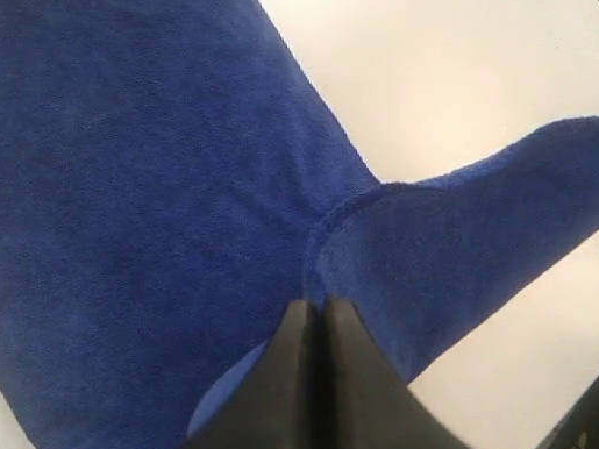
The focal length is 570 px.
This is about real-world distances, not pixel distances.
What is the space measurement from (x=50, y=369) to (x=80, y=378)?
17 mm

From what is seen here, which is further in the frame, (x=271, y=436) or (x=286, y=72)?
(x=286, y=72)

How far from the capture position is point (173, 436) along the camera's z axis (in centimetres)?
33.3

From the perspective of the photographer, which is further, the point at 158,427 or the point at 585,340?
the point at 585,340

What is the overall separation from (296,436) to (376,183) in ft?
1.232

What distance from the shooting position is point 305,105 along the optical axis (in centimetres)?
44.0

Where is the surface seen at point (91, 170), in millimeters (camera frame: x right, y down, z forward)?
(-132, -35, 366)

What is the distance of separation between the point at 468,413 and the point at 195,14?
356mm

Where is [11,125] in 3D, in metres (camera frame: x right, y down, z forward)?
(-0.179, -0.062, 0.359)

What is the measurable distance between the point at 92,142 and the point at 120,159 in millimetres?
21

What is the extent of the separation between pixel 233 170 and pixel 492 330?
0.234 m

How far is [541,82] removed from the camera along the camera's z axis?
0.577m

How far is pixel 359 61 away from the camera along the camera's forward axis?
0.493 metres

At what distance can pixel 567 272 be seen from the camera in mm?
500

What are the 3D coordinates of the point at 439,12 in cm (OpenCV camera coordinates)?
(13.9, -21.1, 55.7)

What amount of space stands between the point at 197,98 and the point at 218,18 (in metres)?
0.077

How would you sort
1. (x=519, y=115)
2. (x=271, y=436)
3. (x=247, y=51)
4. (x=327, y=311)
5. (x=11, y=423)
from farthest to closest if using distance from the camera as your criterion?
(x=519, y=115) → (x=247, y=51) → (x=11, y=423) → (x=327, y=311) → (x=271, y=436)

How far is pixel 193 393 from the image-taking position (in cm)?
34.4

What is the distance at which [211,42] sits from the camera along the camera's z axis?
431mm

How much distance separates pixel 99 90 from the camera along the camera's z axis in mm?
388

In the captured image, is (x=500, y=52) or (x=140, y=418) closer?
(x=140, y=418)

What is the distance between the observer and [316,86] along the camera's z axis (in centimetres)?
46.4

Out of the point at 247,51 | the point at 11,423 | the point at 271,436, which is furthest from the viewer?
the point at 247,51
